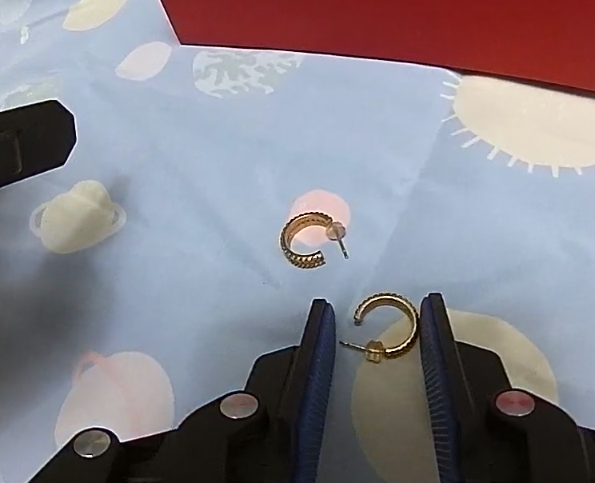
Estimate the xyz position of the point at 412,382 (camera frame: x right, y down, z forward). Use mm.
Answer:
(28, 36, 117)

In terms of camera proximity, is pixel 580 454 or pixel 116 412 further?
pixel 116 412

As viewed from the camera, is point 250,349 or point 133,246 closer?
point 250,349

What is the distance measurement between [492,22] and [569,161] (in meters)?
0.05

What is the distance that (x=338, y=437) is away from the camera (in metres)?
0.12

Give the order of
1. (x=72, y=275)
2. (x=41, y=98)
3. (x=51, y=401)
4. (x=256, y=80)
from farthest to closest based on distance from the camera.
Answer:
1. (x=41, y=98)
2. (x=256, y=80)
3. (x=72, y=275)
4. (x=51, y=401)

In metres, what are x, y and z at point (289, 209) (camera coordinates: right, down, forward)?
(-0.002, -0.010, 0.153)

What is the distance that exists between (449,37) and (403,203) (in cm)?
6.3

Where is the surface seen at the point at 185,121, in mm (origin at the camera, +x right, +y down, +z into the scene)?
(-44, -45, 184)

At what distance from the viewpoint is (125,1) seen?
252 mm

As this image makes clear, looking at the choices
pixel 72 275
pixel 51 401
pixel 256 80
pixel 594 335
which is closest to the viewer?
pixel 594 335

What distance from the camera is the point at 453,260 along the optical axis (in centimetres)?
13.2

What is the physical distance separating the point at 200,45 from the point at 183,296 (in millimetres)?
123

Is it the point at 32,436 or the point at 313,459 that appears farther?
the point at 32,436

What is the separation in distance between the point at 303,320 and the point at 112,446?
0.225 ft

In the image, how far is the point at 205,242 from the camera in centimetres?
15.3

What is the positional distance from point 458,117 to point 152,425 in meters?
0.14

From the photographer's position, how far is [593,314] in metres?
0.11

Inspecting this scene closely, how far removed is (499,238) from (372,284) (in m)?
0.04

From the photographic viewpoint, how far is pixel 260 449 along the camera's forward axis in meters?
0.08

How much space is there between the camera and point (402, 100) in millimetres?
165

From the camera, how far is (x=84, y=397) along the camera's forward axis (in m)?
0.13

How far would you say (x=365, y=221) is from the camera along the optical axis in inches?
5.69
